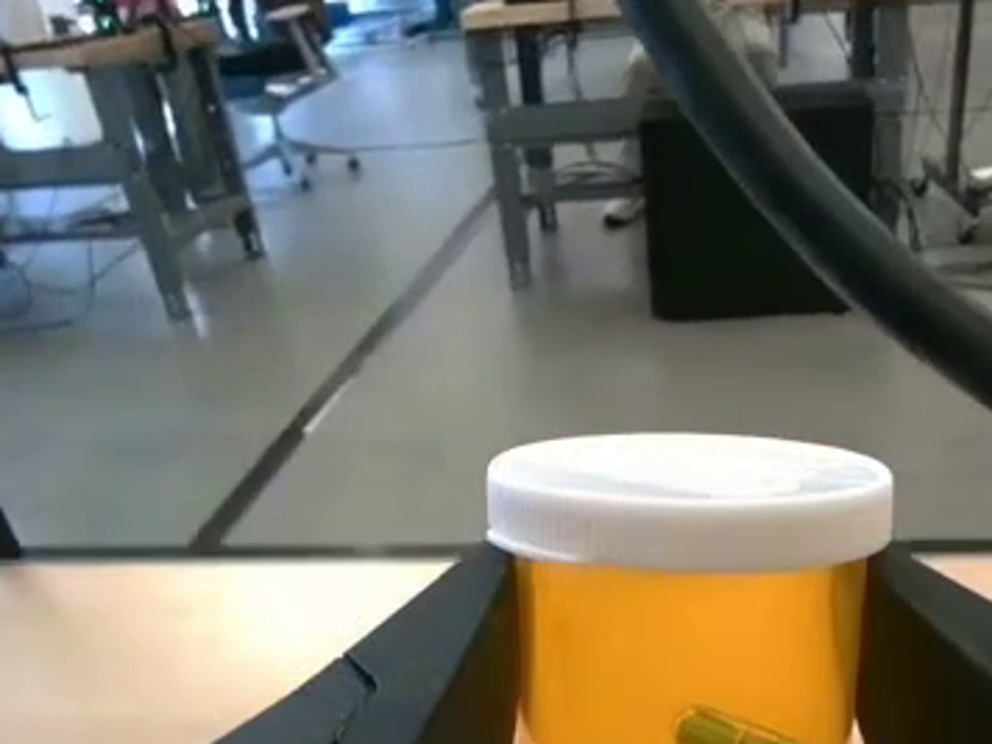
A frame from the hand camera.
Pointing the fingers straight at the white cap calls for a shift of 0.01 metres left and 0.02 metres up.
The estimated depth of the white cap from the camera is 0.09 metres.
